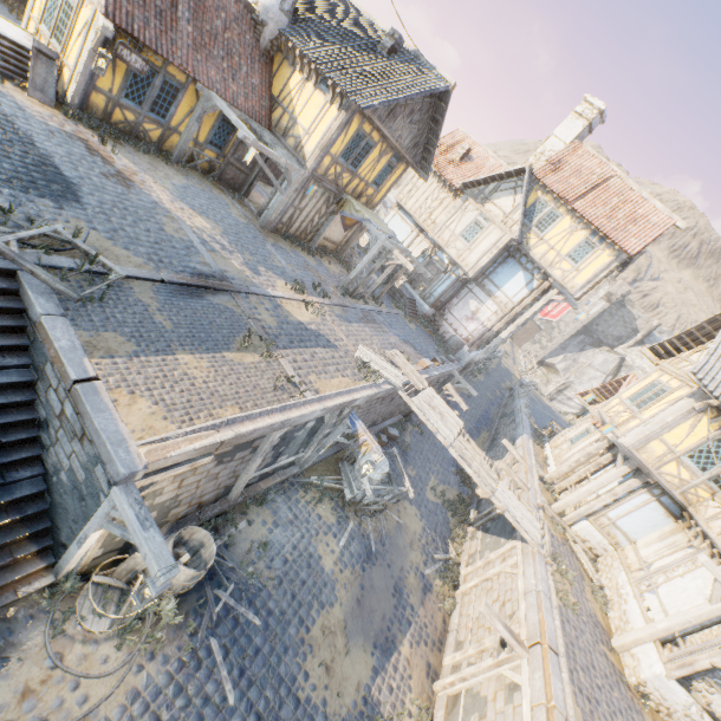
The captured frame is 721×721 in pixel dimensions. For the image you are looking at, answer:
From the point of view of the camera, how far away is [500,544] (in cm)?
1405

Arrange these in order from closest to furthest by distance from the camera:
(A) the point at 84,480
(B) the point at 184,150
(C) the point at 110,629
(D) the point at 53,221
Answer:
(A) the point at 84,480, (C) the point at 110,629, (D) the point at 53,221, (B) the point at 184,150

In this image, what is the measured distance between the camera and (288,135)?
15281 mm

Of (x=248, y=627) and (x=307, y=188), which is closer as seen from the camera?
(x=248, y=627)

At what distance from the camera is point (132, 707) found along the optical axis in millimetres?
6036

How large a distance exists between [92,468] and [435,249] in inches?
843

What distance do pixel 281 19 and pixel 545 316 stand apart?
48.4 metres

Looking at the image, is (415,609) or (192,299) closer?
(192,299)

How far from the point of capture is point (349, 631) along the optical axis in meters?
9.61

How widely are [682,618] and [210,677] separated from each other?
12386mm

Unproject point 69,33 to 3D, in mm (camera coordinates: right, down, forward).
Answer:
(-8518, -9541, 10946)

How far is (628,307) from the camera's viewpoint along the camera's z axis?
52.0 meters

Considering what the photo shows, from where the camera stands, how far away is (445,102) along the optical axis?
51.7 ft

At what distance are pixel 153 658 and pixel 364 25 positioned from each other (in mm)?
21802

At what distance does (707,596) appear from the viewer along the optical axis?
11.2 metres

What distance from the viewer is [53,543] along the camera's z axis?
6.33m

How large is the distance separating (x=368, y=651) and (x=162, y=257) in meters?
11.3

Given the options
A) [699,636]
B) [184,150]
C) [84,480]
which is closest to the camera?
[84,480]

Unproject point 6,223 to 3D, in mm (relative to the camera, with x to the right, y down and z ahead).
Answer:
(-6341, -2441, 6663)

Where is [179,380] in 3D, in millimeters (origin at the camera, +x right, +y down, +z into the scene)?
(-3419, 370, 7049)

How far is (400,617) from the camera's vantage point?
435 inches

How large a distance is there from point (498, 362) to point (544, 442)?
14259 mm

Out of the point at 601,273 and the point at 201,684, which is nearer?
the point at 201,684
